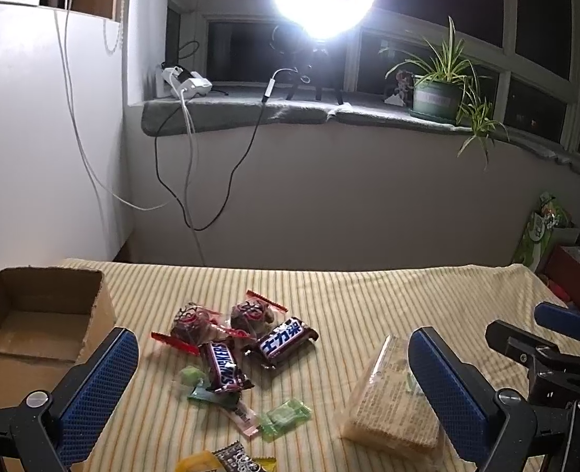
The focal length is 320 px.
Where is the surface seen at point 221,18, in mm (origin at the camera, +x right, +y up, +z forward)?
(-281, 929, 1125)

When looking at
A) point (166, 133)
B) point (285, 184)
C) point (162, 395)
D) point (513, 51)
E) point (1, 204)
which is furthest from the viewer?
point (513, 51)

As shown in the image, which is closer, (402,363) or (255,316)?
(402,363)

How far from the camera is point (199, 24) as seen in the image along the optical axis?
1126mm

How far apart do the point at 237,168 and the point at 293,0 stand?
448 millimetres

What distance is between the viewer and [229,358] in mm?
275

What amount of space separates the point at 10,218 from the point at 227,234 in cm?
52.1

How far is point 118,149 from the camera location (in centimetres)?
62.2

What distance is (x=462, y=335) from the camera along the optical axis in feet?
1.135

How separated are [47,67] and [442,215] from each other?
920 millimetres

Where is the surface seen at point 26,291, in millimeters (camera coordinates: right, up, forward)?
(-309, -65, 281)

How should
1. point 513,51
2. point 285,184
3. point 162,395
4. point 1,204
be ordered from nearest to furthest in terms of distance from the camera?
point 162,395
point 1,204
point 285,184
point 513,51

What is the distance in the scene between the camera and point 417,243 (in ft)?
2.730

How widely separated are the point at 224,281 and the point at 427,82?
691mm

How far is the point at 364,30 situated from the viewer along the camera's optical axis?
1.196 m

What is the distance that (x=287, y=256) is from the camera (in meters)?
0.819

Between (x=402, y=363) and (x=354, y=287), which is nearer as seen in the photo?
(x=402, y=363)

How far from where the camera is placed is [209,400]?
0.813 ft

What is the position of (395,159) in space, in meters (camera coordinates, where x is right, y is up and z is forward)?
(0.250, 0.179, 0.720)

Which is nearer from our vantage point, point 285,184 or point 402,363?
point 402,363

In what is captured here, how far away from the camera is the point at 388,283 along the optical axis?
1.417 ft

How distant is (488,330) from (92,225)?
24.86 inches

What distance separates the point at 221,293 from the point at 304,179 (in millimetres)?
413
